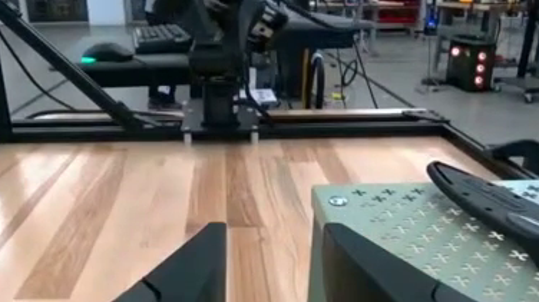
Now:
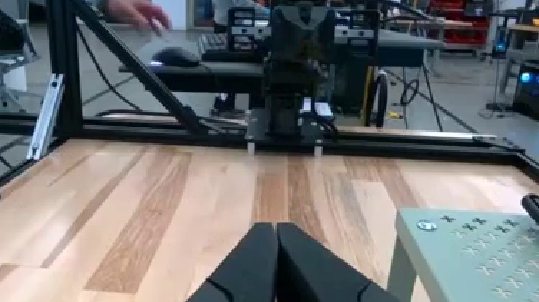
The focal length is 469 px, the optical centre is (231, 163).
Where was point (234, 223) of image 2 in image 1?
[171, 217]
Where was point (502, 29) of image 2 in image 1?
[431, 7]
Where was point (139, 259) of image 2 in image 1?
[73, 262]
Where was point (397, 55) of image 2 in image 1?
[329, 36]
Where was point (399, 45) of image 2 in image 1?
[331, 26]
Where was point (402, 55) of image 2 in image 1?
[333, 35]
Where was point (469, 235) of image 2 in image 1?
[377, 206]
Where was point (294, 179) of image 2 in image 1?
[232, 167]
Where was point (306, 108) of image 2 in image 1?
[241, 94]
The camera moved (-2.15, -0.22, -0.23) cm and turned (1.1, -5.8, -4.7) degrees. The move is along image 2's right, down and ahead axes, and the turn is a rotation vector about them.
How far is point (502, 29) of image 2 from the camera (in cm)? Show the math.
Match in image 1: (431, 7)
Lens distortion: small
Corrected for the turn = (431, 7) rotated by (-1.1, 5.8, 4.7) degrees = (501, 29)
Disparity in x = 501 − 502 = -1 px, too small to triangulate
Estimated depth ≈ 436.8 cm
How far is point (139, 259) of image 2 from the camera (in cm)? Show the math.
Match in image 1: (73, 262)
Lens distortion: small
Corrected for the turn = (73, 262) rotated by (-1.1, 5.8, 4.7) degrees = (116, 257)
Disparity in x = 116 − 139 = -23 px
Pixels from centre = 116 − 231 = -115 px
Depth = (focal length × move right − pixels from centre × move ahead) ÷ disparity = (469 × (-2.15) − (-115) × (-0.23)) ÷ (-23) = (-1008.35 − 26.45) ÷ (-23) = -1034.8 ÷ (-23) = 45.0 cm
